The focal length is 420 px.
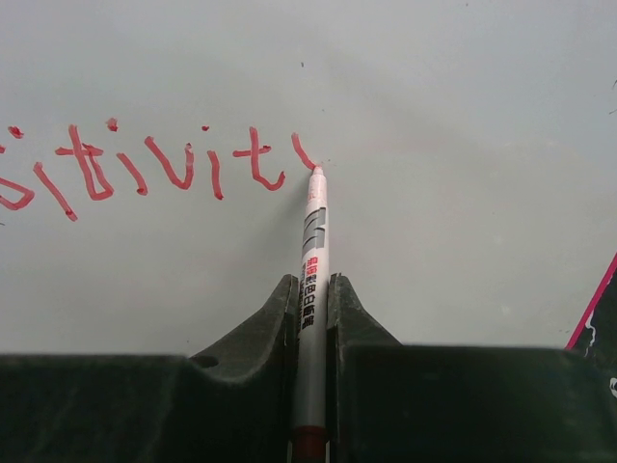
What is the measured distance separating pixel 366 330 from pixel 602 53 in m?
0.182

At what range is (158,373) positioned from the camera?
3.4 centimetres

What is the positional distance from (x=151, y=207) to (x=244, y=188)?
4.4cm

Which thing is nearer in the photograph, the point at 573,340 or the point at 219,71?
the point at 219,71

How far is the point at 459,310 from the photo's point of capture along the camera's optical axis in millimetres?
274

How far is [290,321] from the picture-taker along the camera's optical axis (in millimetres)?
101

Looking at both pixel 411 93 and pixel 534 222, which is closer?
pixel 411 93

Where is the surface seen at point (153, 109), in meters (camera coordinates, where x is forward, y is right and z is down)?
(0.176, -0.063, -0.050)

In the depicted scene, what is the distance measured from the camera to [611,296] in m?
0.384

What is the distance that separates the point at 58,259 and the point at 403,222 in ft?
0.573

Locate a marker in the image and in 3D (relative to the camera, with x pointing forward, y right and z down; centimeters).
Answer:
(314, 232), at (15.2, 0.3, 0.1)

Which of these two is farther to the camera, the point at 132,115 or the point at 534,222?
the point at 534,222

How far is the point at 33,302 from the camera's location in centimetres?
22.3

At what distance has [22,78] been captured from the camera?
16.4 cm

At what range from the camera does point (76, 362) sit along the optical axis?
0.114 feet

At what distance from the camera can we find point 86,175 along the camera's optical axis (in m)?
0.188

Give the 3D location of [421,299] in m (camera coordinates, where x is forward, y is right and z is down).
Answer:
(0.262, 0.073, 0.043)

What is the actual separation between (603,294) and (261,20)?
40.3cm
